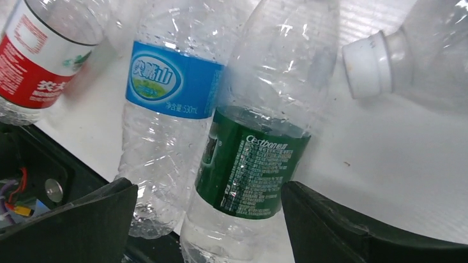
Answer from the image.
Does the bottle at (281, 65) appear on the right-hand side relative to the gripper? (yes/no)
yes

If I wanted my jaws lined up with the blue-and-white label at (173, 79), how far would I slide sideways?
left 2.2 centimeters

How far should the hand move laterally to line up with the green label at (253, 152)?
right 2.5 centimeters

